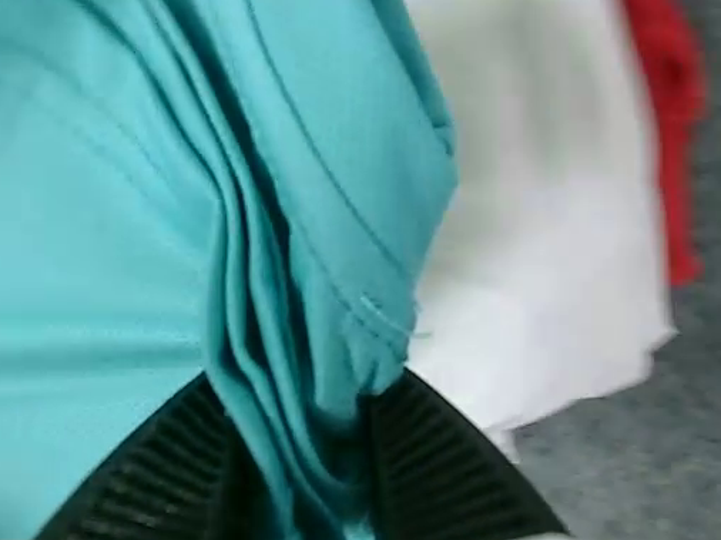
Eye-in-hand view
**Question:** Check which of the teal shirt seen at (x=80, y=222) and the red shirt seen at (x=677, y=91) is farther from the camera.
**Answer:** the red shirt

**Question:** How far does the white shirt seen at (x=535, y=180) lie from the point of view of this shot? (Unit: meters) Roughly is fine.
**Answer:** 0.20 meters

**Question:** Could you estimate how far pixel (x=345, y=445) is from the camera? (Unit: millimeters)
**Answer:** 116 millimeters

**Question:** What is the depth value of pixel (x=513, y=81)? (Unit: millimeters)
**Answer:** 200 millimeters

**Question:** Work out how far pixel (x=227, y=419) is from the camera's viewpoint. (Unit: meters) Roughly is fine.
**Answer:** 0.11 meters

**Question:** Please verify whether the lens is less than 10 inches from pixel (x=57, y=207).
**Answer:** yes

